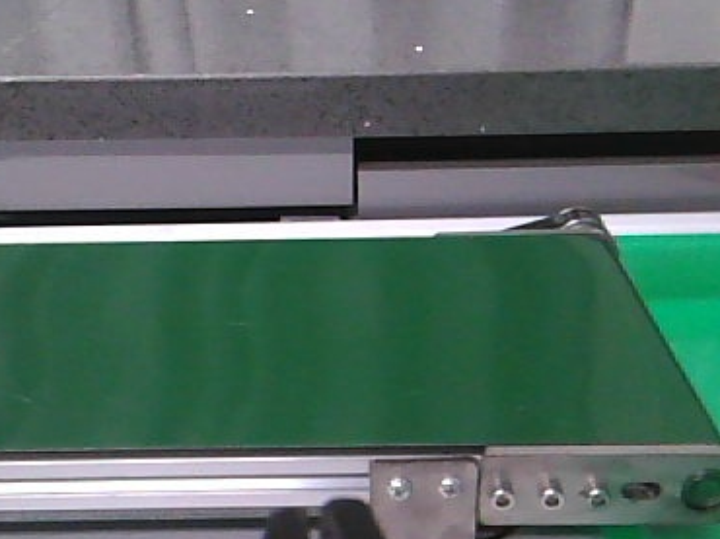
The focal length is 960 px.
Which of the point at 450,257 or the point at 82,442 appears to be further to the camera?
the point at 450,257

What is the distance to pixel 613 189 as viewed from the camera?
61.6 centimetres

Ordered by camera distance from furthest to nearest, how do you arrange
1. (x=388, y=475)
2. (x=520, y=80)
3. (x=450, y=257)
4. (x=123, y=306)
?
(x=520, y=80)
(x=450, y=257)
(x=123, y=306)
(x=388, y=475)

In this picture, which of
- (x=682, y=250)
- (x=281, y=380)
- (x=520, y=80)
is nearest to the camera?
(x=281, y=380)

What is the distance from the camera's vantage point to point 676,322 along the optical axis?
49.0cm

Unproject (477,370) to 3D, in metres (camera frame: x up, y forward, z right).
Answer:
(-0.035, 0.332, 0.041)

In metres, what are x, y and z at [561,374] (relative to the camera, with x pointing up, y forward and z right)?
(-0.036, 0.329, 0.068)

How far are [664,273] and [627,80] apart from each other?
0.411 feet

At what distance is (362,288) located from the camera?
38.5 cm

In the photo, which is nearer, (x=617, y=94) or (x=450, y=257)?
(x=450, y=257)

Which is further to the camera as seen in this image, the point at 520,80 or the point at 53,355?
the point at 520,80

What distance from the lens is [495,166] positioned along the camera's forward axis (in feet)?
1.996

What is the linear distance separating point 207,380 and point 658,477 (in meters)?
0.148

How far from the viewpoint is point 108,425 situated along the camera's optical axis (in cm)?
30.3

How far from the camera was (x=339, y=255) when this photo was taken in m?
0.410

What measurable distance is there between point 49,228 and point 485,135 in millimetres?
280

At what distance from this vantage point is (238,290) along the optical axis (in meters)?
0.383

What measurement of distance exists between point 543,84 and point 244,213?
199 millimetres

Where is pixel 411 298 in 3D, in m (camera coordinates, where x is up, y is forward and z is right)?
(-0.012, 0.377, 0.020)

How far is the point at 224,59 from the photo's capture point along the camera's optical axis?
1.932ft

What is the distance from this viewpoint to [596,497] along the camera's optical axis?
0.293m

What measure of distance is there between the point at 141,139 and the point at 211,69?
0.059 metres

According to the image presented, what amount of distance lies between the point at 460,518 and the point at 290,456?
57mm
